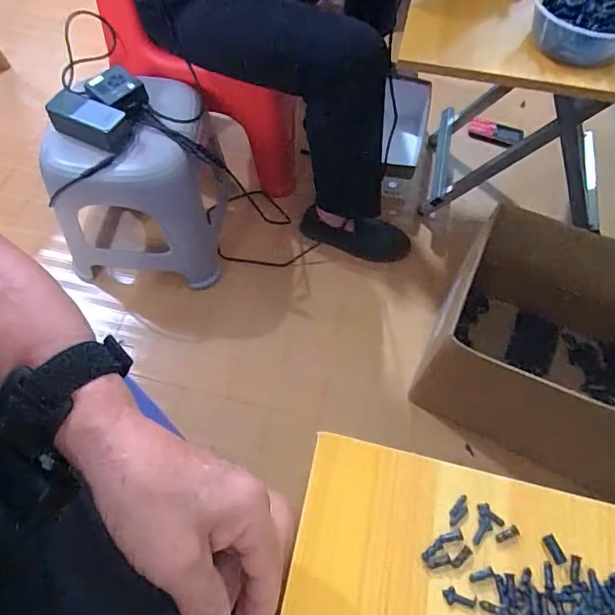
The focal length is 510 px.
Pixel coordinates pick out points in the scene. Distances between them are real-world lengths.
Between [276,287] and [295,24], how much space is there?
0.506 metres

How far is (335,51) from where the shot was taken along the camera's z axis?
0.931 metres

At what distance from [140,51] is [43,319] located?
0.925m

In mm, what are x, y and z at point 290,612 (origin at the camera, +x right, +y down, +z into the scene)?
(-12, 201, 348)

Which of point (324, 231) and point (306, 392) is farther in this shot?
point (324, 231)

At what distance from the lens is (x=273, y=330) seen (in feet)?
3.352

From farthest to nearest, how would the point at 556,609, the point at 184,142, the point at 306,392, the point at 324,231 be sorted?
the point at 324,231
the point at 306,392
the point at 184,142
the point at 556,609

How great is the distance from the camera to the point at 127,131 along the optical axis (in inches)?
33.12

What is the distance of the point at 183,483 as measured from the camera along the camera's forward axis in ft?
0.848

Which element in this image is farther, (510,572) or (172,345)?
(172,345)

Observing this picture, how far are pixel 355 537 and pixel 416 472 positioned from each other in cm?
6.5

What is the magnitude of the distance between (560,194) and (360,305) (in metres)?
0.628

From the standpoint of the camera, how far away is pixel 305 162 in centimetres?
109.8

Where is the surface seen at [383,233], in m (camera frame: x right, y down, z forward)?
(0.154, -0.153, 1.034)

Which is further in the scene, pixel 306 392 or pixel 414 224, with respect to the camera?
pixel 414 224

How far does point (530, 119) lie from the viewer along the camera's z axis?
4.672 ft

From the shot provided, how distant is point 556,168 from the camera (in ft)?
3.996

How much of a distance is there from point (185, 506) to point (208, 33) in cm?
97.3

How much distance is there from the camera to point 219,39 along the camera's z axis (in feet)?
3.182

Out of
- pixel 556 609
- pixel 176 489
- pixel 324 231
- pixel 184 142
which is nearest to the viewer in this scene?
pixel 176 489

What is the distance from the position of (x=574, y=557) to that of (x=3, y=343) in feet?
1.270

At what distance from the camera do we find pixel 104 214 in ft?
3.913

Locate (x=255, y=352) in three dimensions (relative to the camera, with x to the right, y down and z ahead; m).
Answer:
(-0.106, 0.088, 1.008)
